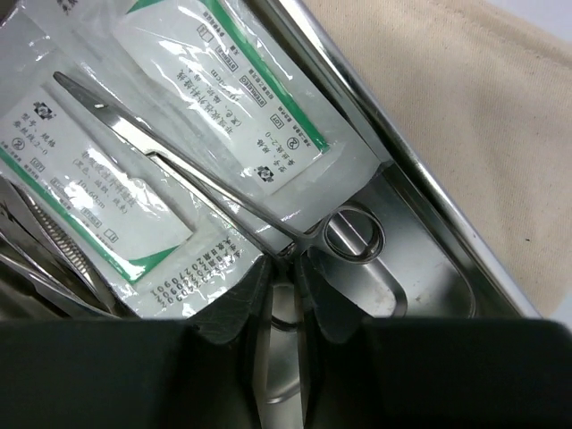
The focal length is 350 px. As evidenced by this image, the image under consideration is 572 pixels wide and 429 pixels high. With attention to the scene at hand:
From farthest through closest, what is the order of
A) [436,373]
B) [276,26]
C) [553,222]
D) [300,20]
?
1. [553,222]
2. [276,26]
3. [300,20]
4. [436,373]

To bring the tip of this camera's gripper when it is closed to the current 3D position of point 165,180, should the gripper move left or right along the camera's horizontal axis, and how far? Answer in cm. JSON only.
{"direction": "left", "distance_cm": 4.3}

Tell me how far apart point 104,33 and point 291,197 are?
0.090m

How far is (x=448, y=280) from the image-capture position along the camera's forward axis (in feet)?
0.502

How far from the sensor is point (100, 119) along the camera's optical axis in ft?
0.427

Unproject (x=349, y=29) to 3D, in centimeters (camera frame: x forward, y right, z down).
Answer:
(12.7, 2.4, -6.7)

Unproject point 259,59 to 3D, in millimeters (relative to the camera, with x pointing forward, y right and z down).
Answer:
(128, -9, -56)

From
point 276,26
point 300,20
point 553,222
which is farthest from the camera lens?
point 553,222

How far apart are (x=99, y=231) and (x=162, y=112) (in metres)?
0.054

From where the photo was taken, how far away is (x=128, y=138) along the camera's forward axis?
132 millimetres

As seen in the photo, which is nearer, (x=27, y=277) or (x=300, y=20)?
(x=300, y=20)

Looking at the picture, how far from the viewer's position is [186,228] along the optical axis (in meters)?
0.142

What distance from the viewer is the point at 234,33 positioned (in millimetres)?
125

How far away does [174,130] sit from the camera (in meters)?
0.132

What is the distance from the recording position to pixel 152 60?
0.412 feet

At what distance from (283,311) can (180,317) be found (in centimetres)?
4.5

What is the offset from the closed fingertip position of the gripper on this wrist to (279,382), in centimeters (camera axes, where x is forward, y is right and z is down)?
(2.1, 0.1, 6.3)

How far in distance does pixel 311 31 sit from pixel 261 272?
0.244ft

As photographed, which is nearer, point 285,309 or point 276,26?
point 276,26

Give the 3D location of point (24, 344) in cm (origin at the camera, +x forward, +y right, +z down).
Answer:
(3.2, -2.4, 1.2)

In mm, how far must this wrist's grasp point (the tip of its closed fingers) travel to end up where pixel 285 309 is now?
27

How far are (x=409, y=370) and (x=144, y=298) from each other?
139 millimetres

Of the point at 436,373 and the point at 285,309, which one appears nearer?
the point at 436,373

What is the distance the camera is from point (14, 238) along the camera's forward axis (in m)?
0.146

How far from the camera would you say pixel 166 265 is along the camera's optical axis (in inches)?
5.73

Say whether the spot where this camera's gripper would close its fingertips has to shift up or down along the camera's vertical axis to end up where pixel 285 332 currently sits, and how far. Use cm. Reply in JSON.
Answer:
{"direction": "down", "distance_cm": 3.6}

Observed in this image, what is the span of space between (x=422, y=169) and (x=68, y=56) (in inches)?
5.05
